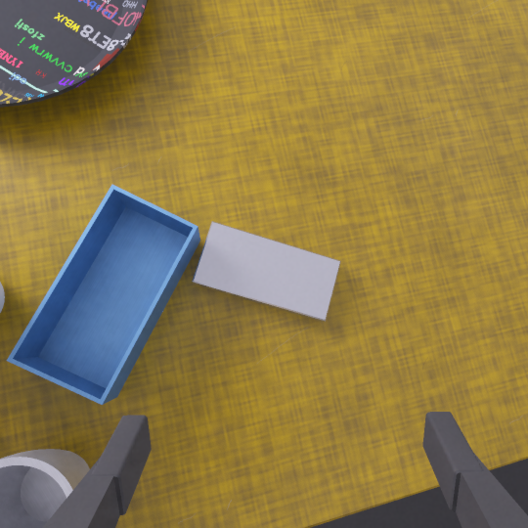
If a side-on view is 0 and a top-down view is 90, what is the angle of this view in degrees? 79 deg.
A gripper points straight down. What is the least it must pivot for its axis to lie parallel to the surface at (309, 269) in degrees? 90 deg.
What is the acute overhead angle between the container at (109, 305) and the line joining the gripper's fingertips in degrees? 64 deg.
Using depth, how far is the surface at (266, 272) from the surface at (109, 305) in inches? 4 inches.
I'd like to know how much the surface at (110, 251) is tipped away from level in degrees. 0 deg.
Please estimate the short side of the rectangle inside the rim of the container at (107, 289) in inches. 2 inches.
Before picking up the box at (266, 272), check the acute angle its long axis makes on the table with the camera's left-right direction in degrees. 16 deg.
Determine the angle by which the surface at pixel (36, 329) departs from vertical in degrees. 1 deg.
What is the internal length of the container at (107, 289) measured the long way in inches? 4 inches.
